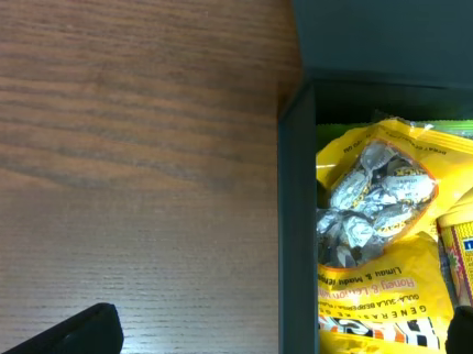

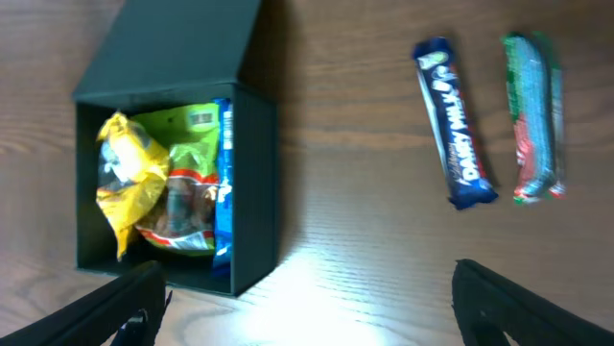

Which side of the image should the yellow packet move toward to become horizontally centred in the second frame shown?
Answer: Right.
